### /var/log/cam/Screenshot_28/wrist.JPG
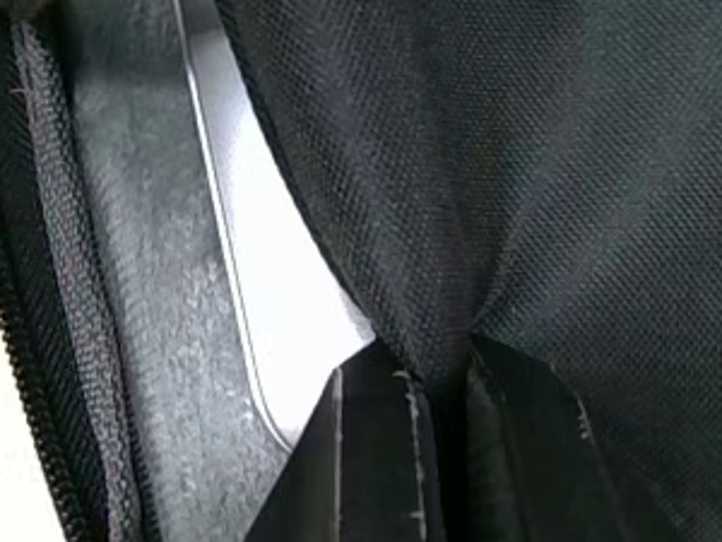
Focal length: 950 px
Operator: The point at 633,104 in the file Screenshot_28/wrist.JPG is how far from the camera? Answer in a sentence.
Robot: The point at 633,104 in the file Screenshot_28/wrist.JPG sits 102 millimetres from the camera.
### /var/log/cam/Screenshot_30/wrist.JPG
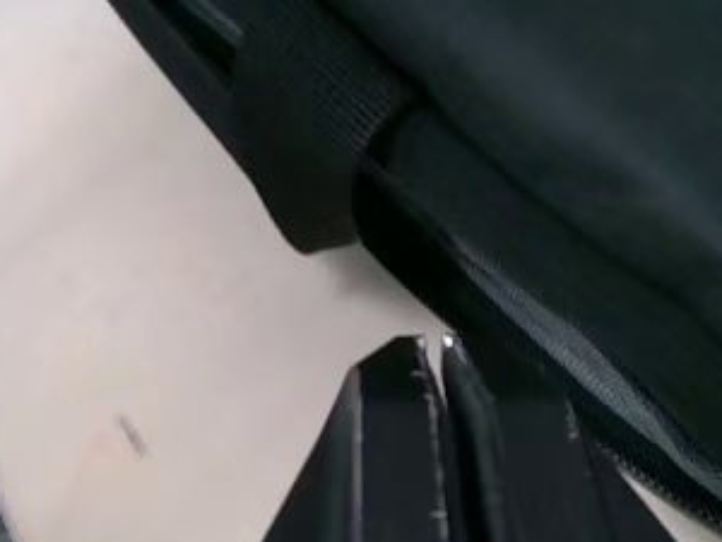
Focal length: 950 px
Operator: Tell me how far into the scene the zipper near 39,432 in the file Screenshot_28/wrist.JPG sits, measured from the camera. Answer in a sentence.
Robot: The zipper near 39,432 in the file Screenshot_28/wrist.JPG has a depth from the camera of 95 millimetres.
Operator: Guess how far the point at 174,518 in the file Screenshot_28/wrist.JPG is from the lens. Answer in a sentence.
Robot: From where the picture was taken, the point at 174,518 in the file Screenshot_28/wrist.JPG is about 101 millimetres away.
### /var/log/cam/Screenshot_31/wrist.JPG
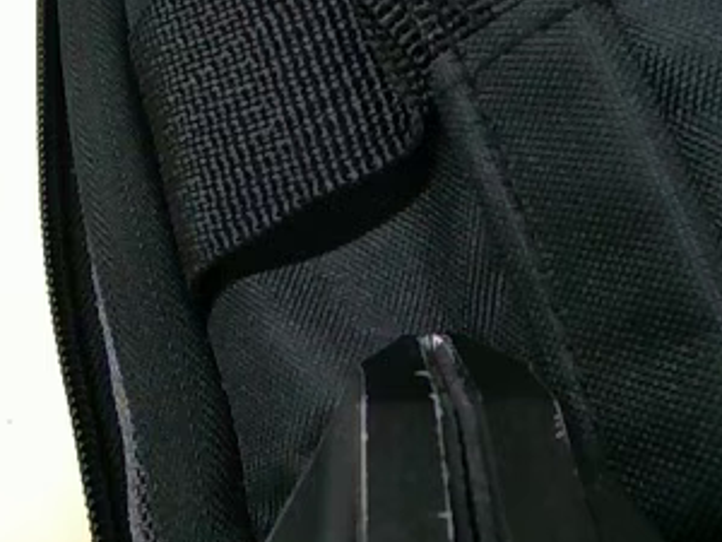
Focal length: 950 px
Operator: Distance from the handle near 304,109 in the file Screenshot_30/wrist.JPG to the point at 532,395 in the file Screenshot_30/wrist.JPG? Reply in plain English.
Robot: Straight-line distance, the point at 532,395 in the file Screenshot_30/wrist.JPG to the handle near 304,109 in the file Screenshot_30/wrist.JPG: 78 millimetres.
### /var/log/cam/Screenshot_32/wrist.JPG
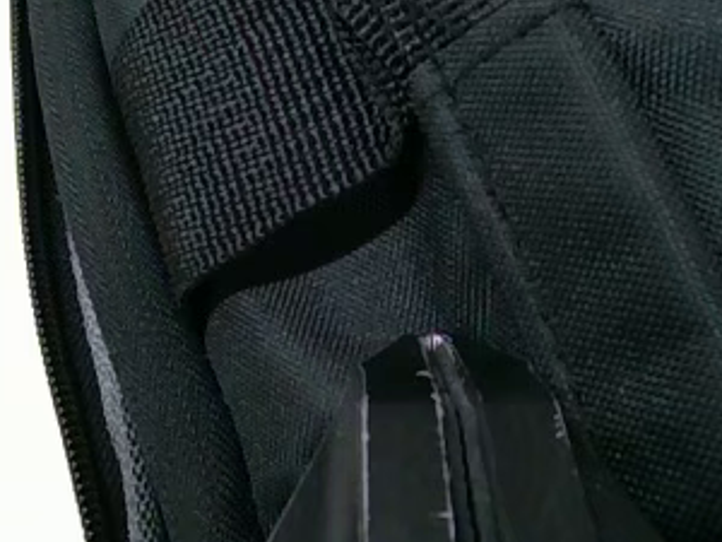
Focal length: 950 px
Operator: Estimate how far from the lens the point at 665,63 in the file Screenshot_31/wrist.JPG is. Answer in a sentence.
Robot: The point at 665,63 in the file Screenshot_31/wrist.JPG sits 96 millimetres from the camera.
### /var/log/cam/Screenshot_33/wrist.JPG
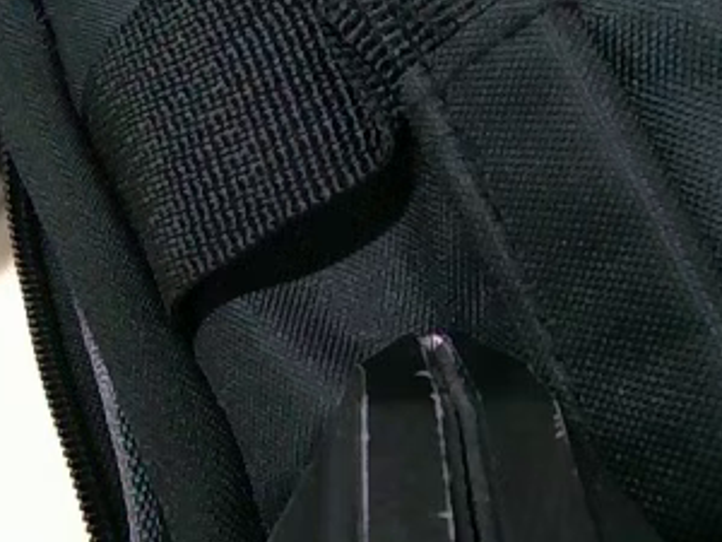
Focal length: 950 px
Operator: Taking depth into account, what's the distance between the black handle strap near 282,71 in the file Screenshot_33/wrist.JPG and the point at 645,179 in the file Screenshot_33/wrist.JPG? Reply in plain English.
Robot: Straight-line distance, the black handle strap near 282,71 in the file Screenshot_33/wrist.JPG to the point at 645,179 in the file Screenshot_33/wrist.JPG: 43 millimetres.
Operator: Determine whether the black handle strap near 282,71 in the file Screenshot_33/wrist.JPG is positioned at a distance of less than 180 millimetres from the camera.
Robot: yes
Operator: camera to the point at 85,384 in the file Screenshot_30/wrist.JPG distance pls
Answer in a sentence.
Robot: Seen from the camera, the point at 85,384 in the file Screenshot_30/wrist.JPG lies at a depth of 204 millimetres.
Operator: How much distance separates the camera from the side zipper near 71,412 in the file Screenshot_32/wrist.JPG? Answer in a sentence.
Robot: From the lens, the side zipper near 71,412 in the file Screenshot_32/wrist.JPG is about 116 millimetres away.
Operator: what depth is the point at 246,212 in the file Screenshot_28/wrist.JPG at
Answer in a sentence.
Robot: The picture puts the point at 246,212 in the file Screenshot_28/wrist.JPG at a depth of 102 millimetres.
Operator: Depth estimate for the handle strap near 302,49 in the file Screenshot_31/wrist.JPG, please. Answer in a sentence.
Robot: The depth at the handle strap near 302,49 in the file Screenshot_31/wrist.JPG is 112 millimetres.
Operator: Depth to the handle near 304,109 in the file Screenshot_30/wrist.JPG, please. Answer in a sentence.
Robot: The distance between the lens and the handle near 304,109 in the file Screenshot_30/wrist.JPG is 144 millimetres.
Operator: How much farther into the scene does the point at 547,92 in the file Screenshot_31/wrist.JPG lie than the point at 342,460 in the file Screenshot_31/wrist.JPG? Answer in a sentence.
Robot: The camera's distance to the point at 547,92 in the file Screenshot_31/wrist.JPG is greater than its distance to the point at 342,460 in the file Screenshot_31/wrist.JPG by 28 millimetres.
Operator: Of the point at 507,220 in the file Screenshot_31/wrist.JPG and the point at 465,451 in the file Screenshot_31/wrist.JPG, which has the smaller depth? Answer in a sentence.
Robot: Comparing how far the point at 507,220 in the file Screenshot_31/wrist.JPG and the point at 465,451 in the file Screenshot_31/wrist.JPG are from the camera, the nearer is the point at 465,451 in the file Screenshot_31/wrist.JPG.
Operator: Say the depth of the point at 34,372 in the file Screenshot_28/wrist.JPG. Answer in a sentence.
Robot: The distance between the lens and the point at 34,372 in the file Screenshot_28/wrist.JPG is 96 millimetres.
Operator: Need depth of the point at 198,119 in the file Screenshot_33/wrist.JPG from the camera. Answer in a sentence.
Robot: Relative to the camera, the point at 198,119 in the file Screenshot_33/wrist.JPG sits at a depth of 114 millimetres.
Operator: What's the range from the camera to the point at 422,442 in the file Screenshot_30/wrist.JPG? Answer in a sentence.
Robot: The point at 422,442 in the file Screenshot_30/wrist.JPG is at a depth of 72 millimetres.
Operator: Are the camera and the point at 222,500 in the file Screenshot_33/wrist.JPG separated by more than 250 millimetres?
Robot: no
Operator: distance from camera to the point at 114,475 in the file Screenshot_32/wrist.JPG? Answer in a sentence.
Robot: The point at 114,475 in the file Screenshot_32/wrist.JPG lies at roughly 109 millimetres from the camera.
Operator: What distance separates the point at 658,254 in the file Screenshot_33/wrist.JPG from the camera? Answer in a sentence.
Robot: Relative to the camera, the point at 658,254 in the file Screenshot_33/wrist.JPG sits at a depth of 87 millimetres.
